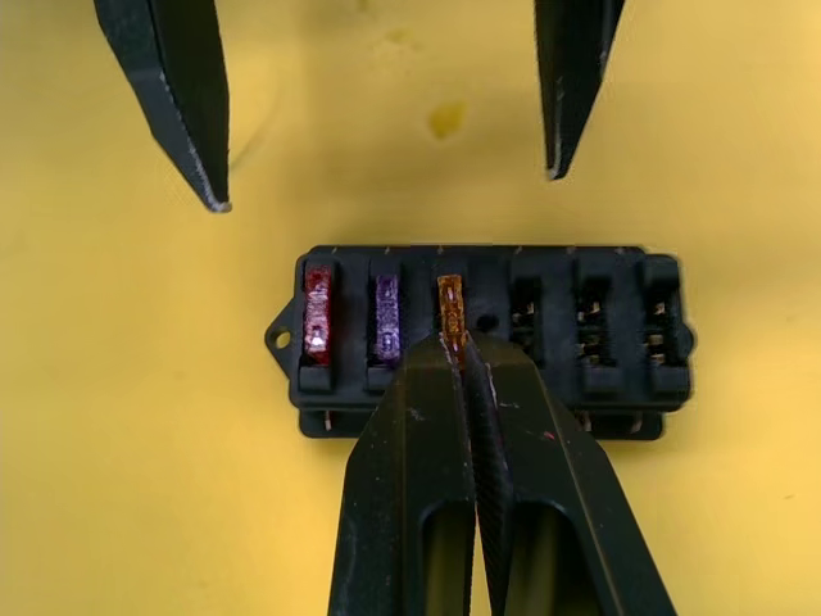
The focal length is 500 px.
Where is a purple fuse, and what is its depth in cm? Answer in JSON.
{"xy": [386, 317], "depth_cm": 10.9}
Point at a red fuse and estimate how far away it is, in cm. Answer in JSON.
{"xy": [317, 317], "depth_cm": 10.8}
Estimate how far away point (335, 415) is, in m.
0.121
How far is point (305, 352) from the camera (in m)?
0.110
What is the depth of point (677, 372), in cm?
10.6
